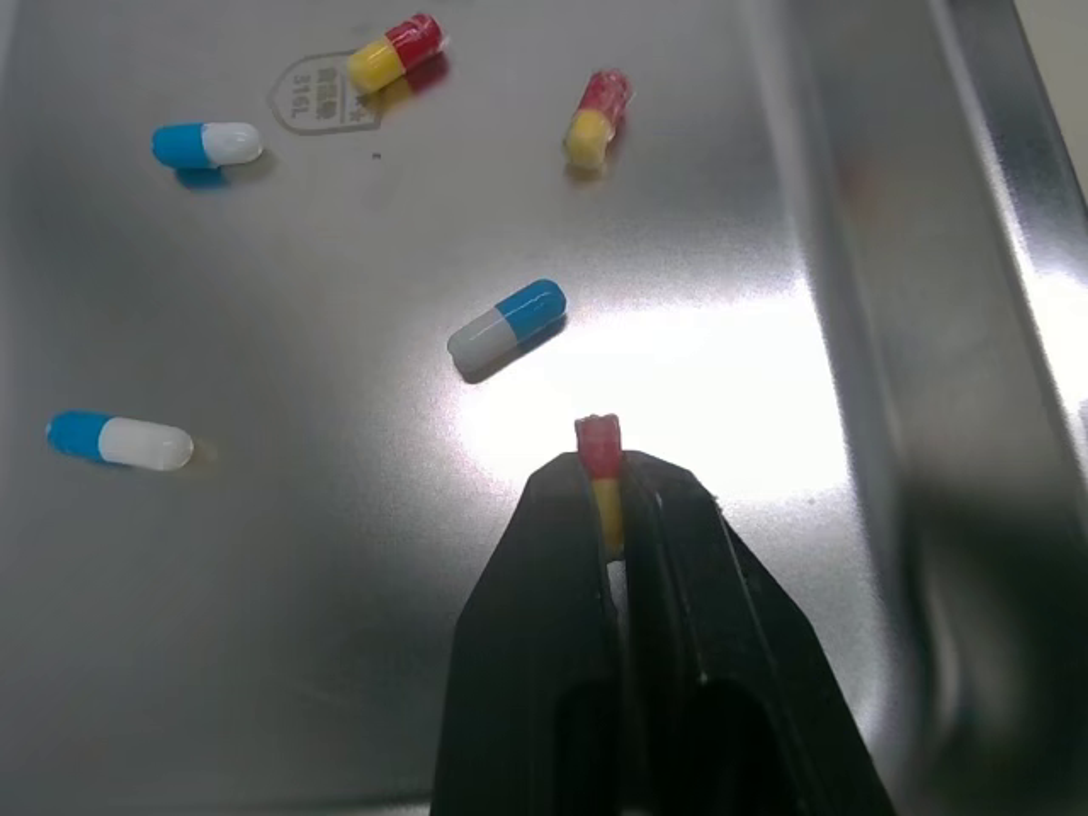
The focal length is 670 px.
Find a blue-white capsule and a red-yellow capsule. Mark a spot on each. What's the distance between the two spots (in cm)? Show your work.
Blue-white capsule: at (505, 327), depth ≈ 10.9 cm
Red-yellow capsule: at (599, 451), depth ≈ 10.1 cm
Offset in the image plane ≈ 2.4 cm
Depth offset = 10.9 − 10.1 = 0.8 cm
Total distance = √(offset in the image plane² + depth offset²) = √(2.4² + 0.8²) = 2.5 cm
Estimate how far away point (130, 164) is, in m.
0.13
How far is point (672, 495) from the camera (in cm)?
8.4
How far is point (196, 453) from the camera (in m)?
0.11
